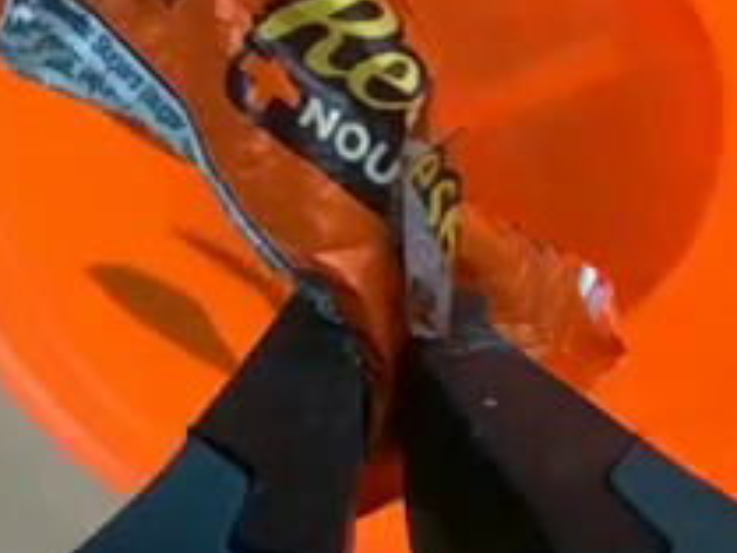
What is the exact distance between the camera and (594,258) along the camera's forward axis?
0.251 meters

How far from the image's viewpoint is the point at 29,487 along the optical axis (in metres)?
0.277

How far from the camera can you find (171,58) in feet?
0.306

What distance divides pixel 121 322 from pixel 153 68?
8.4 cm

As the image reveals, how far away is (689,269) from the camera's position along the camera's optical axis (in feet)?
0.794

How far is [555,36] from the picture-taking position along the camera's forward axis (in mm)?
252

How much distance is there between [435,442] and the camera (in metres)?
0.086

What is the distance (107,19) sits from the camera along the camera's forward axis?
0.302ft

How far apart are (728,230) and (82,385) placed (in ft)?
0.447

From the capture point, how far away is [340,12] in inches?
3.67

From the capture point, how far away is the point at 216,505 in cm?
6.8

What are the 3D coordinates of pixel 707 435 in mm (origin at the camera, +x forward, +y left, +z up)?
(160, -45, -21)

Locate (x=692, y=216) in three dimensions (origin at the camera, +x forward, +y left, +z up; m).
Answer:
(0.247, -0.068, 0.013)

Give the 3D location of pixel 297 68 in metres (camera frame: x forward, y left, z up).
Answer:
(0.094, 0.006, 0.017)
